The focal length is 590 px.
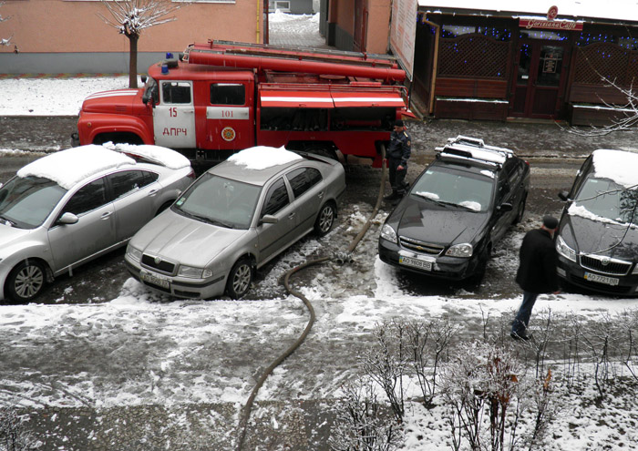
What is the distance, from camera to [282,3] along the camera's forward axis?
38.4 metres

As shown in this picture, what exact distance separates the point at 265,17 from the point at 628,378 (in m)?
17.8

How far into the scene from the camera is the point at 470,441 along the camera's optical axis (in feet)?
15.8

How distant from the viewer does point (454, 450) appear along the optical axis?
5.01 meters

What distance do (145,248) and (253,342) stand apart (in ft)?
7.35

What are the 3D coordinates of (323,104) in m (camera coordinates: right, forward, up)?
(0.08, 11.34, 2.33)

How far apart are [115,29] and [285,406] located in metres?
18.1

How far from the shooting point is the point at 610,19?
1661cm

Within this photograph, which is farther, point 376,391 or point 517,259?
point 517,259

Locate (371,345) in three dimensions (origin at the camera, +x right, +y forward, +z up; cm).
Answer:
(59, 669, -137)

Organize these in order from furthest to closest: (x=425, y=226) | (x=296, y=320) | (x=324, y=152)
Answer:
(x=324, y=152) → (x=425, y=226) → (x=296, y=320)

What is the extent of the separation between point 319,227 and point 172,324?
12.2ft

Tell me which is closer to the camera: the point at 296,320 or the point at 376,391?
the point at 376,391

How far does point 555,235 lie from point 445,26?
1044cm

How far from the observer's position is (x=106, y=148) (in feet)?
31.6

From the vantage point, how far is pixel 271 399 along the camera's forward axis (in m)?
5.78

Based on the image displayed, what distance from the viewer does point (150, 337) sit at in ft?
22.2

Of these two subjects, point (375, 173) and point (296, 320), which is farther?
point (375, 173)

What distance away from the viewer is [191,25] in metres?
20.5

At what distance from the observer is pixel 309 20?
3628 centimetres

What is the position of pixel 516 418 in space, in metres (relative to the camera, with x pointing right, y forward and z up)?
(1.64, 4.90, -1.61)

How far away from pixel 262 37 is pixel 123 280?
14492 mm

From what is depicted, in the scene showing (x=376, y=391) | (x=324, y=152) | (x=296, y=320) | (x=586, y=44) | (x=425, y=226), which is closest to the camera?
(x=376, y=391)
